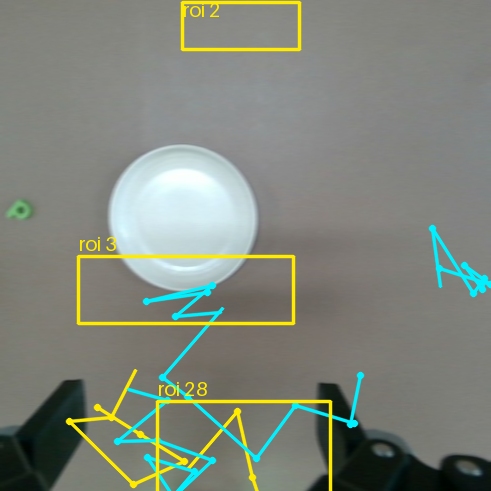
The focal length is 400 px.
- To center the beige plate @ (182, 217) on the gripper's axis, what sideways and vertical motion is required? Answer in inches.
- 2.1 inches left; 2.2 inches up
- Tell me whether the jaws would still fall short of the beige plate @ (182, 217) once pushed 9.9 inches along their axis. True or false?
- true
